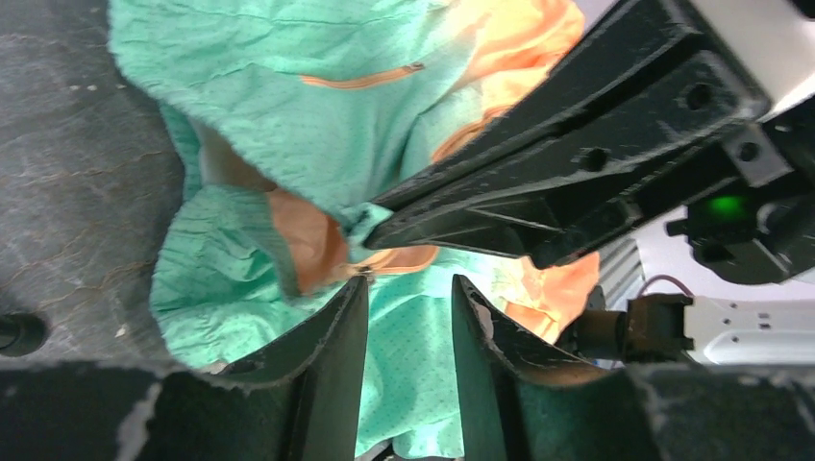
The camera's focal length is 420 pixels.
**Question:** Report fingertip-to-fabric at (406, 62) range. Measure in mm.
**Answer:** About 278 mm

**Question:** If the gripper were to line up with the orange pocket zip at (378, 79), would it shift left or right?
**Answer:** Left

**Question:** Checking: how far is the orange pocket zip at (378, 79) from my camera right now in mm?
**Answer:** About 340 mm

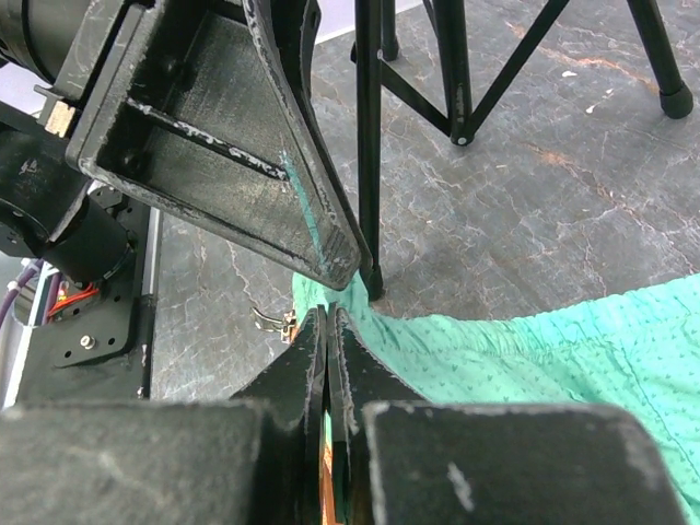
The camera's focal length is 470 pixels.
**Question:** Report fingertip-to-fabric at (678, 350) range. Measure in mm.
**Answer:** About 199 mm

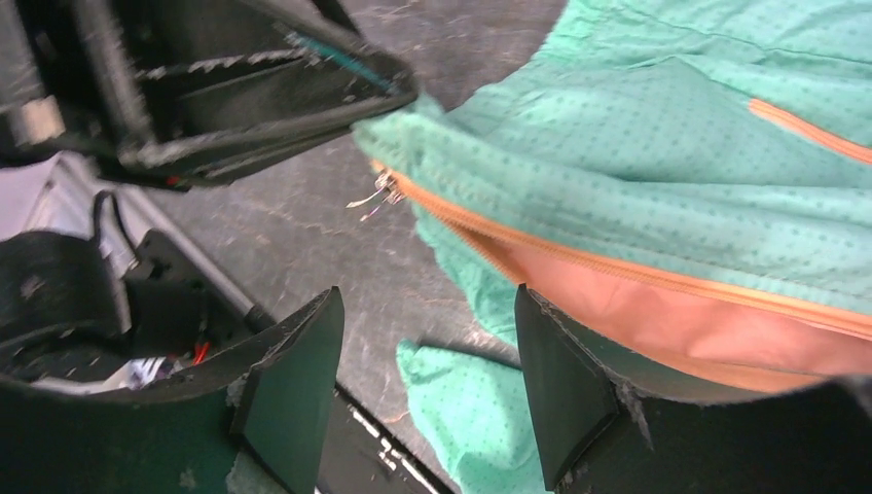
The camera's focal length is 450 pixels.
**Question:** Report fingertip-to-orange zipper at (710, 288) range. Measure in mm.
**Answer:** About 99 mm

